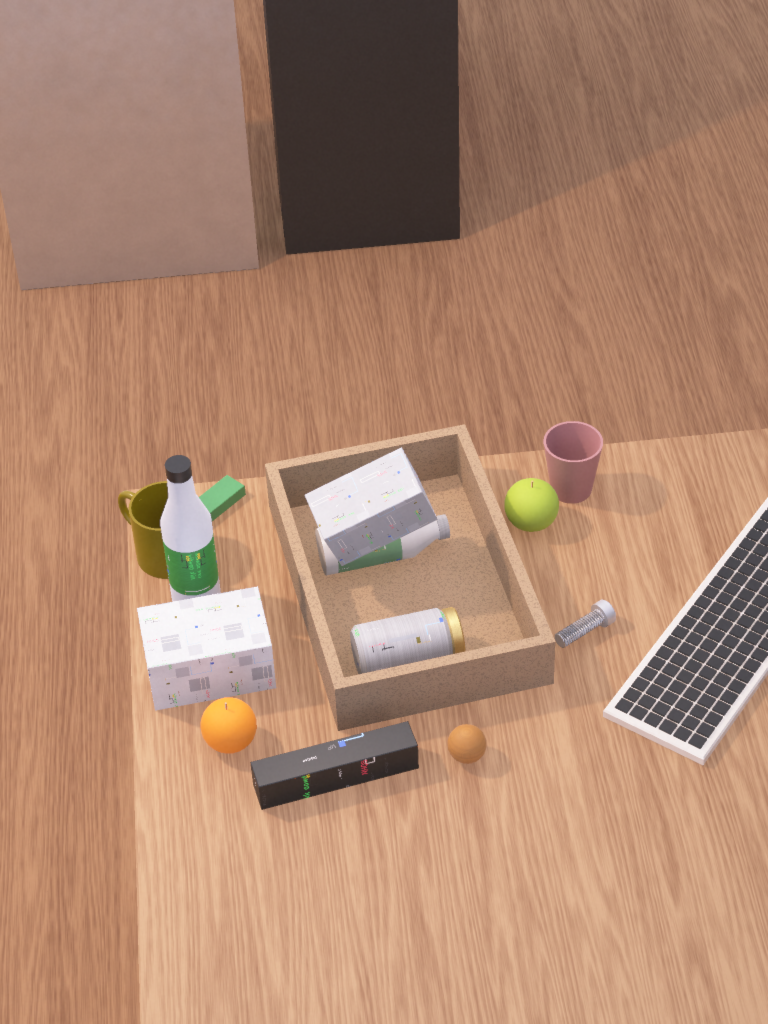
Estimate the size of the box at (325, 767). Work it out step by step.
Real size ~ 18.7 cm
Opposite edges: (254, 786), (416, 743)
Apparent size = sqrt((416 - 254)**2 + (786 - 743)**2) = 168 px
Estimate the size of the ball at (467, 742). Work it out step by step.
Real size ~ 4.3 cm
Opposite edges: (453, 757), (480, 730)
Apparent size = sqrt((480 - 453)**2 + (757 - 730)**2) = 38 px
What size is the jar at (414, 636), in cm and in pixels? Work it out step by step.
Real size ~ 13.0 cm
Opposite edges: (352, 650), (461, 627)
Apparent size = sqrt((461 - 352)**2 + (650 - 627)**2) = 111 px
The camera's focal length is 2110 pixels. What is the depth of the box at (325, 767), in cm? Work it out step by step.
Distance = focal length * real size / apparent size = 2110 * 18.7 / 168 = 234.9 cm
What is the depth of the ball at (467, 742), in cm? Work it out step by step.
Distance = focal length * real size / apparent size = 2110 * 4.3 / 38 = 238.8 cm
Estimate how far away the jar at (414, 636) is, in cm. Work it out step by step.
Distance = focal length * real size / apparent size = 2110 * 13.0 / 111 = 247.1 cm
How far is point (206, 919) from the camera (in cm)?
225.3
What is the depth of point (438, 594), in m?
2.57
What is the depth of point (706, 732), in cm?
238.8
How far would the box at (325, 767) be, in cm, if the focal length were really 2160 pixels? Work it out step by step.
Distance = focal length * real size / apparent size = 2160 * 18.7 / 168 = 240.4 cm
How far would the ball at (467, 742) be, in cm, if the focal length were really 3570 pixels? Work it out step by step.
Distance = focal length * real size / apparent size = 3570 * 4.3 / 38 = 404.0 cm
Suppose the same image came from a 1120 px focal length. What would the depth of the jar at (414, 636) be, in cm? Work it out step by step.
Distance = focal length * real size / apparent size = 1120 * 13.0 / 111 = 131.2 cm
